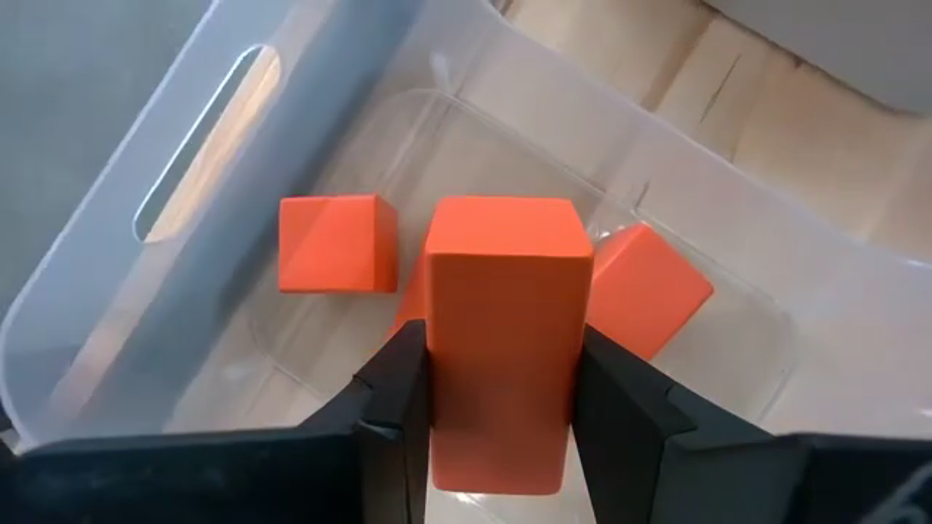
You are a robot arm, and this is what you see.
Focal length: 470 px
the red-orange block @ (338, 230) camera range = 14.2 centimeters.
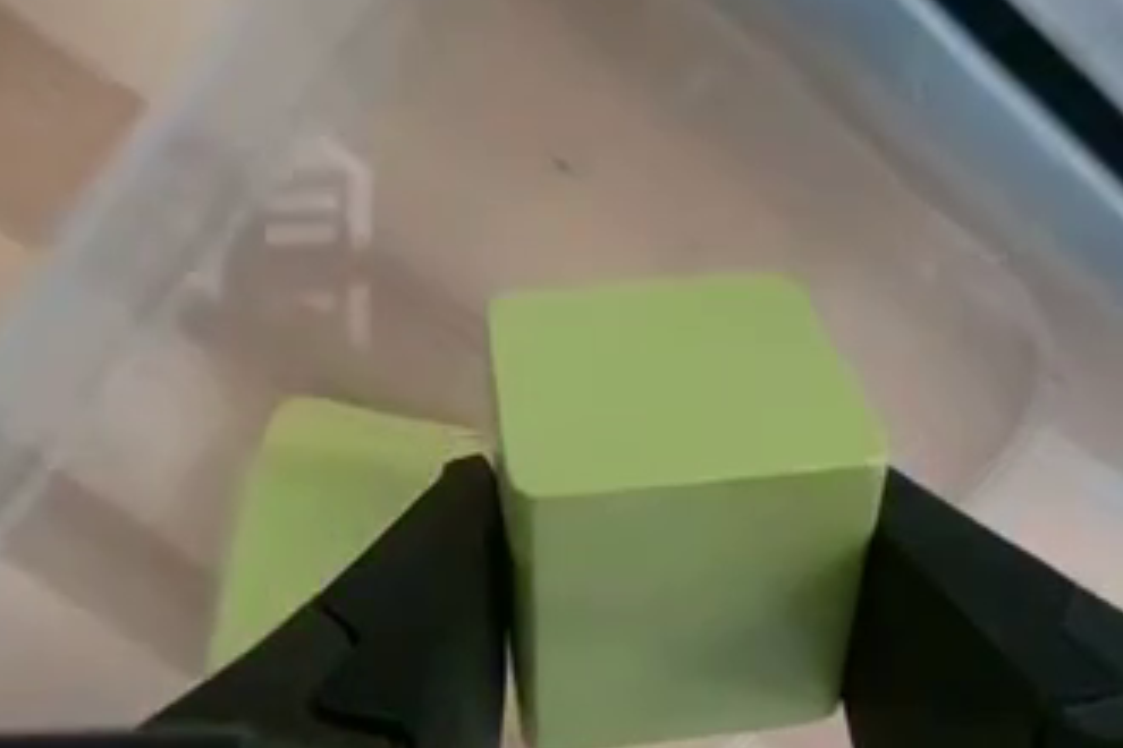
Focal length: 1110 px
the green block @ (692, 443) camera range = 8.4 centimeters.
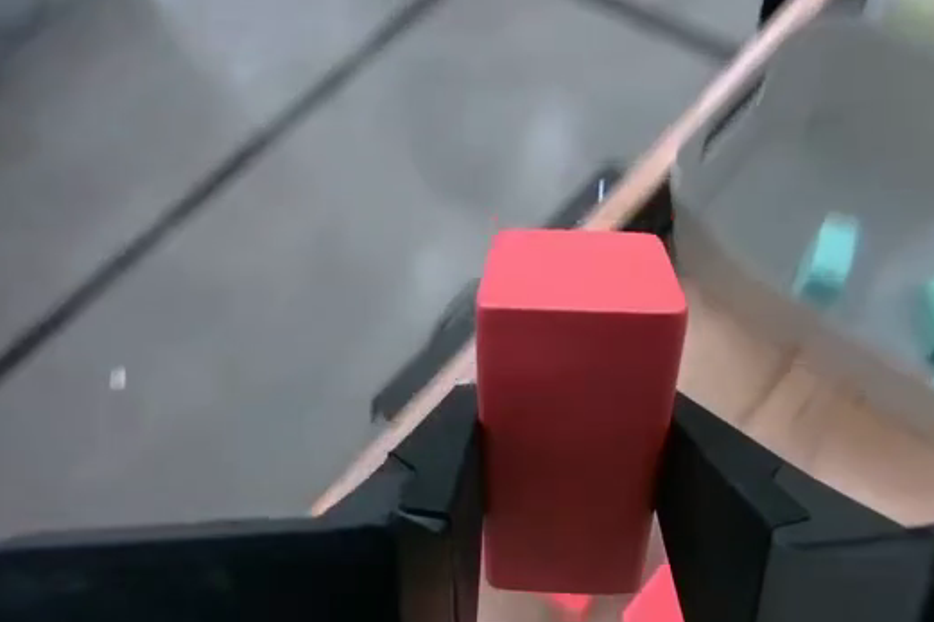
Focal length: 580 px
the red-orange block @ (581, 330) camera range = 8.1 centimeters.
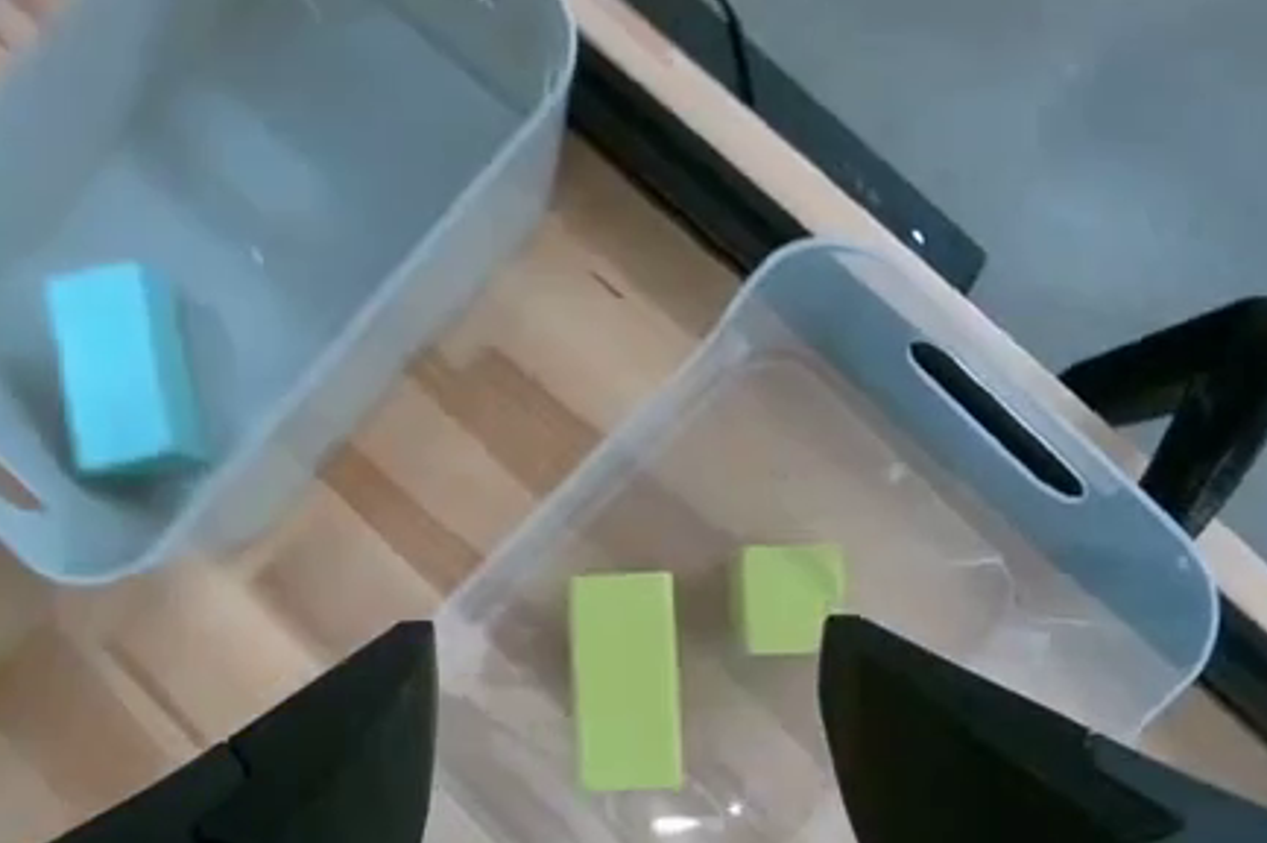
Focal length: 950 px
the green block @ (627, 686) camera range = 26.8 centimeters.
